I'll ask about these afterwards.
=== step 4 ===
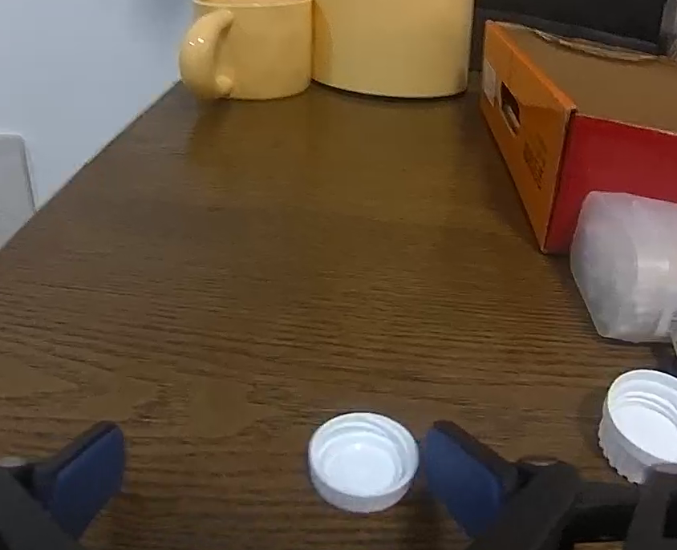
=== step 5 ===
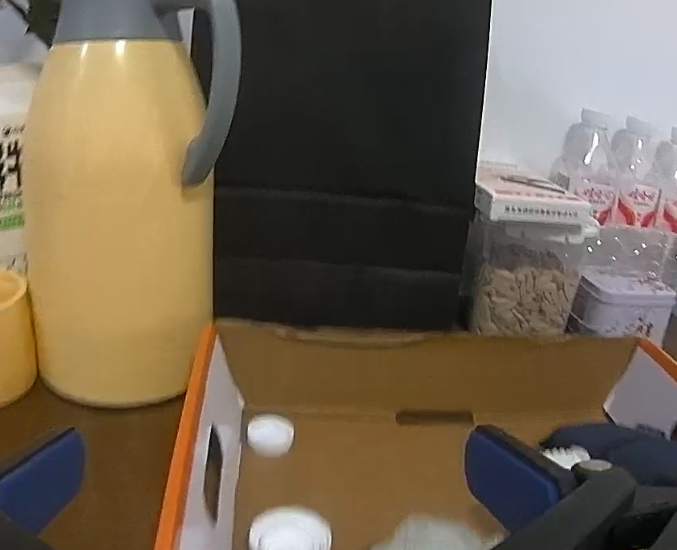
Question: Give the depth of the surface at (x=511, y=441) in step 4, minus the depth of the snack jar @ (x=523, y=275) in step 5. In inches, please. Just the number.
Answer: -14.0

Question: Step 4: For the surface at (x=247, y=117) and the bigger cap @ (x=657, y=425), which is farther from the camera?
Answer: surface at (x=247, y=117)

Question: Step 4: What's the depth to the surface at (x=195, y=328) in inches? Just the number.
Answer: 8.5

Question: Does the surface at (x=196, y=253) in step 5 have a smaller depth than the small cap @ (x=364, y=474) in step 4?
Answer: Nope

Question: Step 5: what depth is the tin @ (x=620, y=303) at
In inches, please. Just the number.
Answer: 21.4

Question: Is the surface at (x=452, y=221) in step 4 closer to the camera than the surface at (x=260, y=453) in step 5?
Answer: Yep

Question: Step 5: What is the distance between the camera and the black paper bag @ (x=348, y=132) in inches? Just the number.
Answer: 19.6

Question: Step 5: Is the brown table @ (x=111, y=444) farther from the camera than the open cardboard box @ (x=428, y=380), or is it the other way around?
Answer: open cardboard box

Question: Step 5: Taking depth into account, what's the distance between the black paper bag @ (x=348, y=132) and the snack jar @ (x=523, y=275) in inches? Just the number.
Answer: 8.1

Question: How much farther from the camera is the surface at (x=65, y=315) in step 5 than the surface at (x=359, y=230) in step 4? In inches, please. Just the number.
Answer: 3.5

